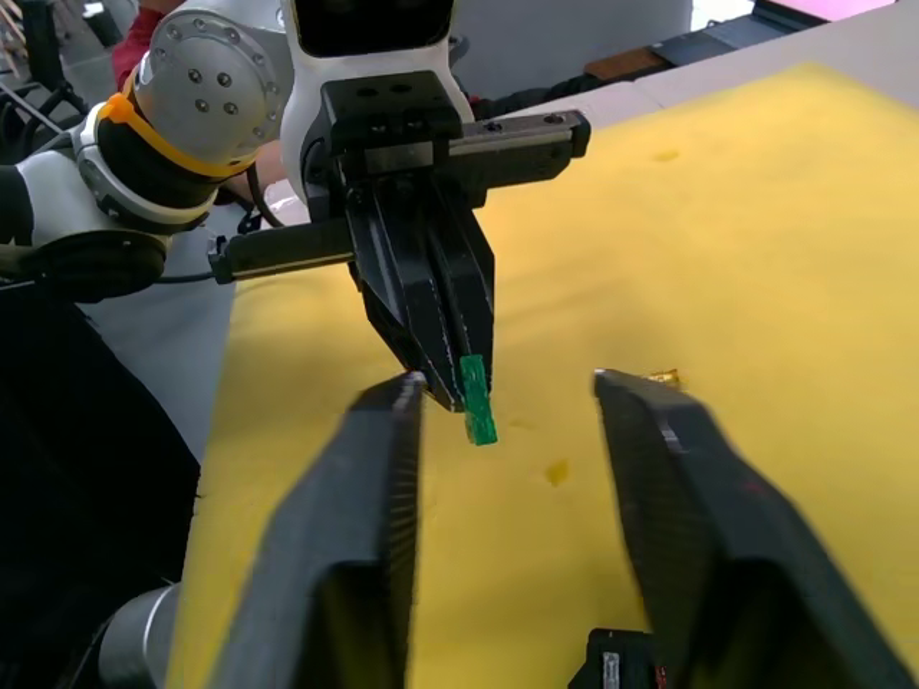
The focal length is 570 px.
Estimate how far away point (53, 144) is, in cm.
27.9
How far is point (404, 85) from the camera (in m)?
0.15
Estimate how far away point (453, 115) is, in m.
0.15
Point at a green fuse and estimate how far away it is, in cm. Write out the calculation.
Location: (477, 399)
Edges: (467, 354), (484, 444)
Size in the image = √((484 - 467)² + (444 - 354)²) = 92 px
True size ≈ 1.9 cm
Distance = focal length × true size / size in the image = 570 × 1.9 / 92 = 11.8 cm
